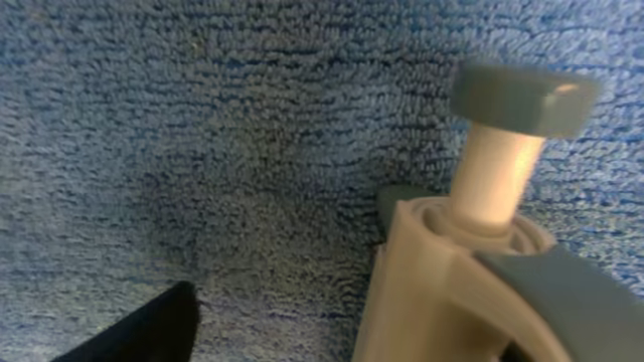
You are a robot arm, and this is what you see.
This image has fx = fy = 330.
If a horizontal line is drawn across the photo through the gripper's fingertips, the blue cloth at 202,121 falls above it.
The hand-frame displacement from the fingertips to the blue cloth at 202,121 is 29 mm left, 52 mm up and 8 mm forward.
